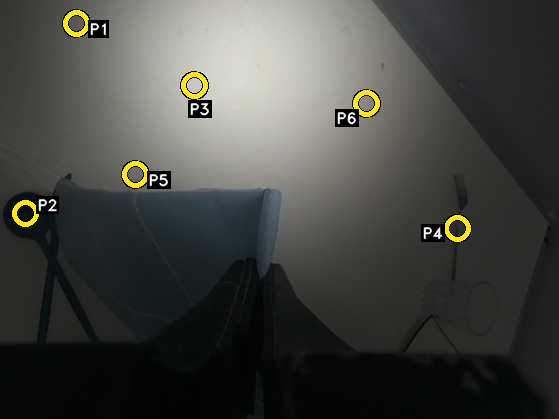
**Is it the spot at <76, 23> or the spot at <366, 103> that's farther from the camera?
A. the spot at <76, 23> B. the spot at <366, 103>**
B

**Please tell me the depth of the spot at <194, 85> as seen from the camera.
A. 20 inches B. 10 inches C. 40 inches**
A

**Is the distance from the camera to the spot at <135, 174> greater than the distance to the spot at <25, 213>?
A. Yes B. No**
A

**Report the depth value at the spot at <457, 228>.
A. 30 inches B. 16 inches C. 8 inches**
A

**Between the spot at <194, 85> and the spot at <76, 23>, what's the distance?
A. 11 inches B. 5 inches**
B

